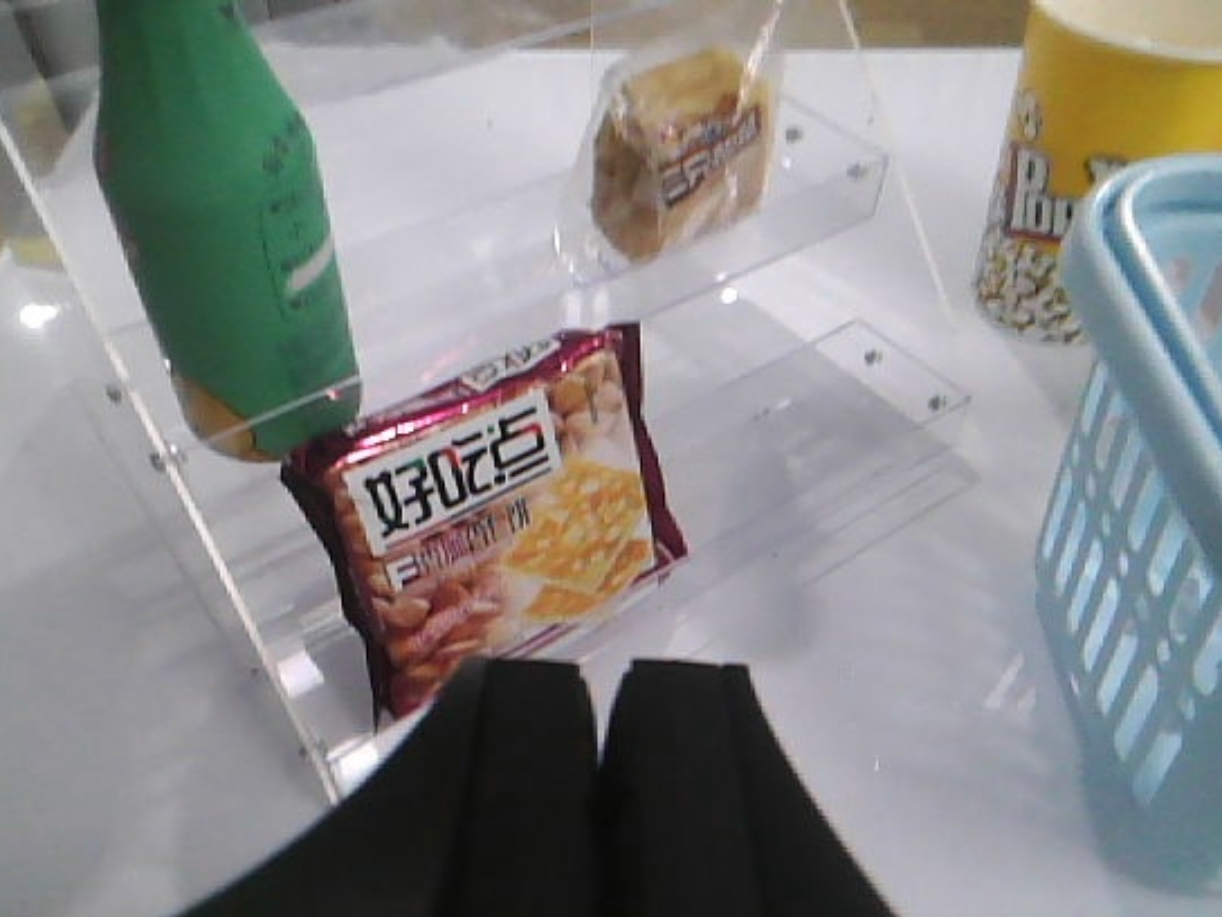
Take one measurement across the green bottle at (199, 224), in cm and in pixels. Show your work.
Physical size ≈ 6.3 cm
Edge pixels: (127, 249), (321, 184)
Apparent size = √((321 - 127)² + (249 - 184)²) = 205 px
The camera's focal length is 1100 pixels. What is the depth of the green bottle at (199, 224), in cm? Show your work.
Distance from the camera = focal length × physical size / apparent size = 1100 × 6.3 / 205 = 33.8 cm
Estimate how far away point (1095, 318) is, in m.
0.348
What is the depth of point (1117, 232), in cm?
35.8
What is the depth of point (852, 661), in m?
0.466
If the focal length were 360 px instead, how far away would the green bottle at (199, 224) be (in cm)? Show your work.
Distance from the camera = focal length × physical size / apparent size = 360 × 6.3 / 205 = 11.1 cm
